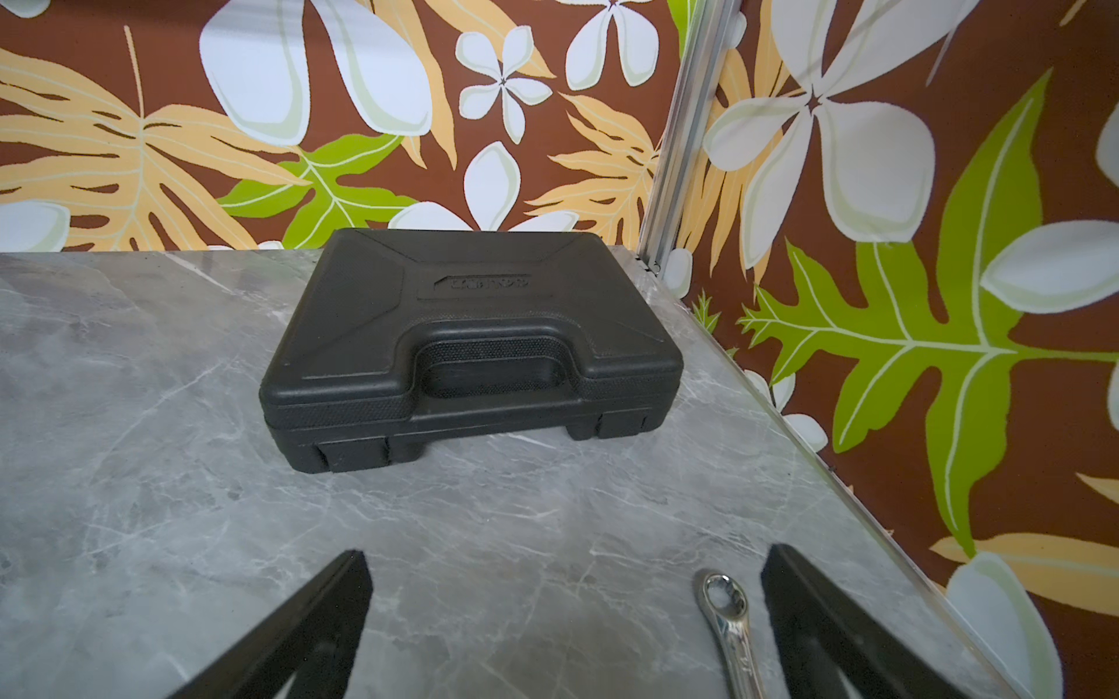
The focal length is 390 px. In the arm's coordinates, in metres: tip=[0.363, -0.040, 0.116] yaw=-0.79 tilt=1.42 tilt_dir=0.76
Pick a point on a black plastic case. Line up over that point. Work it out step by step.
Black plastic case: at (456, 333)
Going straight down, the gripper lands: below the picture
Gap right in the picture ≈ -0.057 m
Gap up in the picture ≈ 0.148 m
Picture right, in the arm's axes = (cos(yaw), sin(yaw)) = (cos(-0.79), sin(-0.79)) = (0.704, -0.710)
Picture up, in the arm's axes = (-sin(yaw), cos(yaw)) = (0.710, 0.704)
Move = gap right × picture right + gap up × picture up = -0.057 × (0.704, -0.710) + 0.148 × (0.710, 0.704) = (0.065, 0.145) m
Goal = tip + move = (0.363, -0.040) + (0.065, 0.145) = (0.428, 0.105) m
Length of the move = √(0.065² + 0.145²) = 0.159 m
Lined up before moving (within 0.02 m)? 0.159 ≥ 0.02, so no
